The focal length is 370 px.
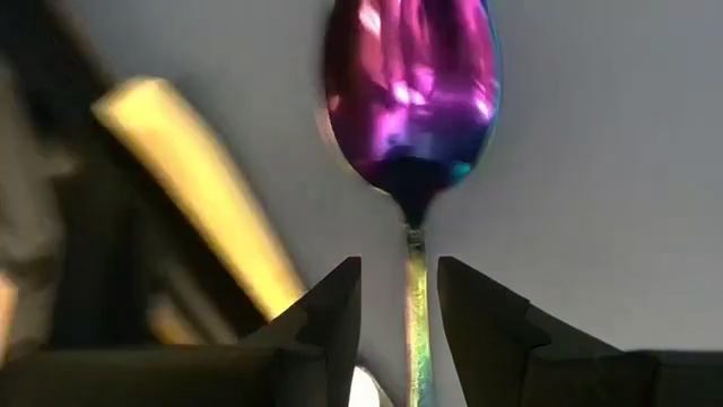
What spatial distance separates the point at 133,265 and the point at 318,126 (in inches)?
2.77

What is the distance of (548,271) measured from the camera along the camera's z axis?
4.96 inches

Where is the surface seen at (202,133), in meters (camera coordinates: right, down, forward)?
(-0.051, -0.023, 0.115)

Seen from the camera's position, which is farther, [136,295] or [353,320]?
[136,295]

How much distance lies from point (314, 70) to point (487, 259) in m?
0.08

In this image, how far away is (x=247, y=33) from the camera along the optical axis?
0.10 metres

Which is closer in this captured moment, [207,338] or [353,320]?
[353,320]

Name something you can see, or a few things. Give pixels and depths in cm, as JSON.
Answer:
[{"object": "pale yellow knife", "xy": [193, 193], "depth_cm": 12.3}, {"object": "iridescent purple-headed spoon", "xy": [412, 96], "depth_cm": 9.4}, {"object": "thin greenish handle", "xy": [417, 300], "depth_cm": 13.7}]

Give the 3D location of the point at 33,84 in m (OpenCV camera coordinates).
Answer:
(-0.093, -0.034, 0.101)

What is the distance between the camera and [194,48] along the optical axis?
4.23 inches

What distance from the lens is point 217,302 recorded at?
13.9cm

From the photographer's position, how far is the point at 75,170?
4.16 inches

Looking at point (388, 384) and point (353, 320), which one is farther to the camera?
point (388, 384)

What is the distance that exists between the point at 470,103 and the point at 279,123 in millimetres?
58

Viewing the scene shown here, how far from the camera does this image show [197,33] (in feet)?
0.35

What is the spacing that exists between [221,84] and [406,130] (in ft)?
0.19

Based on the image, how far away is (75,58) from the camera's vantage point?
0.10 m

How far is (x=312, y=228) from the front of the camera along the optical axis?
0.13m
